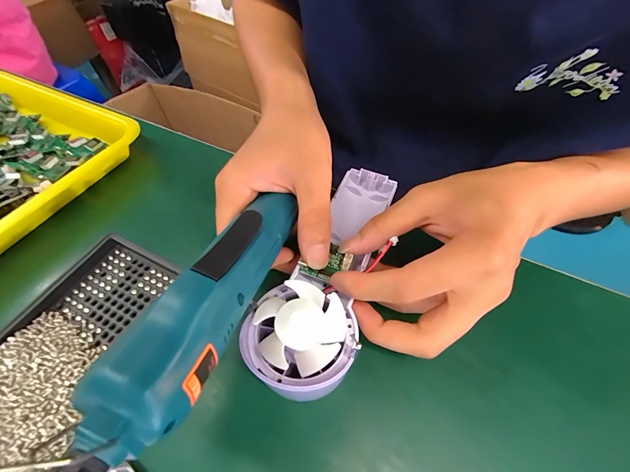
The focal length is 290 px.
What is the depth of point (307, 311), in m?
0.181
